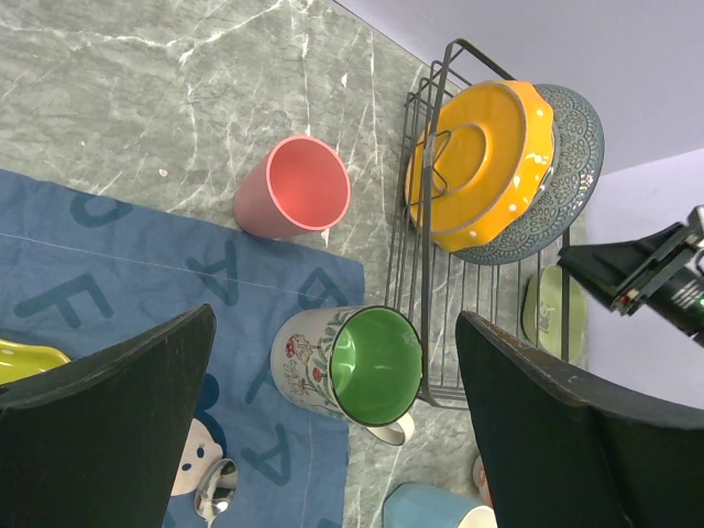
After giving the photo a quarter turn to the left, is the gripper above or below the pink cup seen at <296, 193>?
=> above
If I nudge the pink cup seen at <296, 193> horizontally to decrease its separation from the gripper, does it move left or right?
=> right
